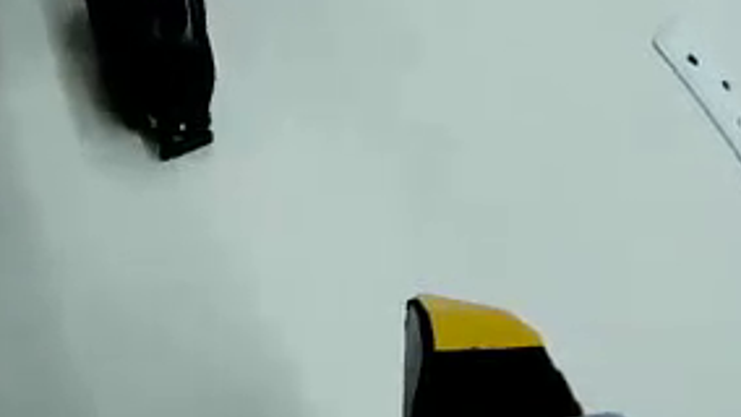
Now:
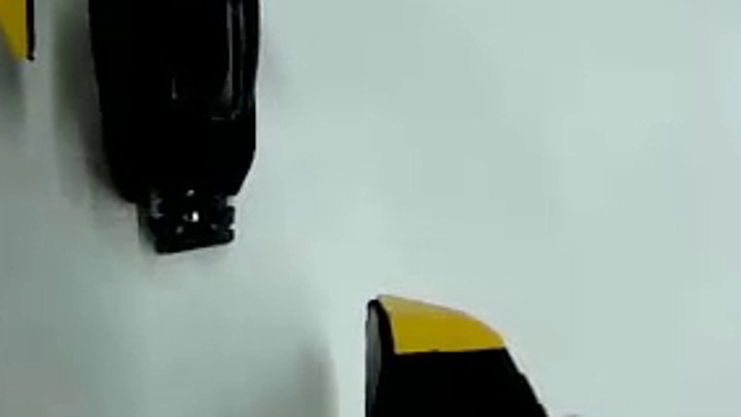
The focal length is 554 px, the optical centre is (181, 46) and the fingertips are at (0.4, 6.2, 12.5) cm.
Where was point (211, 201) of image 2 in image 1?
[193, 114]
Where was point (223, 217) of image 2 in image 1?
[203, 122]
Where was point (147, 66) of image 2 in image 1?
[132, 25]
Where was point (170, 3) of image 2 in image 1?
out of view
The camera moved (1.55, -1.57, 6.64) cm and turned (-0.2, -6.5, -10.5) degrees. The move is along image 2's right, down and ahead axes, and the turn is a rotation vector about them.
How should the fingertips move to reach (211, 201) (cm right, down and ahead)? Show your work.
In image 1: (193, 114)
Lens distortion: small
With the camera's turn undone = (193, 114) rotated by (0.2, 6.5, 10.5) degrees = (243, 119)
Parallax in y = 119 - 201 = -82 px
Pixels from centre = 119 - 46 = 73 px
Depth = (focal length * move down - pixels from centre * move ahead) / parallax = (554 * (-1.57) - 73 * 6.64) / (-82) = (-869.78 - 484.72) / (-82) = -1354.5 / (-82) = 16.5 cm
Right of the camera: about 0.9 cm
Down from the camera: about 4.8 cm
Offset = (right, down, depth) - fingertips = (0.9, 4.8, 16.5) - (0.4, 6.2, 12.5) = (0.5, -1.4, 4.0) cm
Between the fingers? no
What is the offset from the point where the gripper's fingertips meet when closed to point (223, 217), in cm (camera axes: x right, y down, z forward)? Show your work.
In image 1: (203, 122)
Lens distortion: small
With the camera's turn undone = (203, 122) rotated by (0.2, 6.5, 10.5) degrees = (252, 129)
Parallax in y = 129 - 217 = -88 px
Pixels from centre = 129 - 46 = 83 px
Depth = (focal length * move down - pixels from centre * move ahead) / parallax = (554 * (-1.57) - 83 * 6.64) / (-88) = (-869.78 - 551.12) / (-88) = -1420.9 / (-88) = 16.1 cm
Right of the camera: about 1.2 cm
Down from the camera: about 5.2 cm
Offset = (right, down, depth) - fingertips = (1.2, 5.2, 16.1) - (0.4, 6.2, 12.5) = (0.8, -1.0, 3.6) cm
Between the fingers? no
